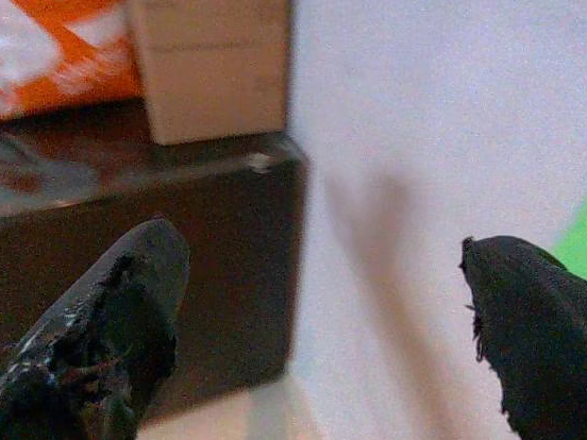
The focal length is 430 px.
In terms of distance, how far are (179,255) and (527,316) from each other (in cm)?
7.1

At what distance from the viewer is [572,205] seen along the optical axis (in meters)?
0.24

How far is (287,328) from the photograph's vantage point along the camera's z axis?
2.656ft

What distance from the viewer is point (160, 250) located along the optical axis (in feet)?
0.29

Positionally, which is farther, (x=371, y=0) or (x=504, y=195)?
(x=371, y=0)

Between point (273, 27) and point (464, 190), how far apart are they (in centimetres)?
31.8

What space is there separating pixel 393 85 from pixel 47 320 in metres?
0.36

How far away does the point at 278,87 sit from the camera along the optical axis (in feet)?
1.84

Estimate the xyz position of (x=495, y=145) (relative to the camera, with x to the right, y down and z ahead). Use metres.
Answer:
(0.134, -0.050, 0.283)

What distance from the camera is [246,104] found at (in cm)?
55.8

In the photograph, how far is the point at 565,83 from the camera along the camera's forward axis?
22.9 cm

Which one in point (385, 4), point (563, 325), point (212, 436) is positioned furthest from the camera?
point (212, 436)

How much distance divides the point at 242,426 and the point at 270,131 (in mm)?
583

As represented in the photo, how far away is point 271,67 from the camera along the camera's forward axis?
538 millimetres

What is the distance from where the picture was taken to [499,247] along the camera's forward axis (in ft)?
0.30

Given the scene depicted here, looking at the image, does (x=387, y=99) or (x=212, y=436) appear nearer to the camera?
(x=387, y=99)

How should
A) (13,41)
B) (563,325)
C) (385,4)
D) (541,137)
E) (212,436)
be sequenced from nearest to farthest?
(563,325) → (541,137) → (385,4) → (13,41) → (212,436)

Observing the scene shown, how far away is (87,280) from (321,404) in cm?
79.6

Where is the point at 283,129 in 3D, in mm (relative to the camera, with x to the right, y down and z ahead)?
(-15, -130, 606)

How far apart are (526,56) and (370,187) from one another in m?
0.22

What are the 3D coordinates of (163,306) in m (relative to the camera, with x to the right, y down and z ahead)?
(-0.025, 0.017, 0.082)

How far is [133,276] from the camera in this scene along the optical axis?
0.247 feet

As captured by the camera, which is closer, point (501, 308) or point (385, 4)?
point (501, 308)
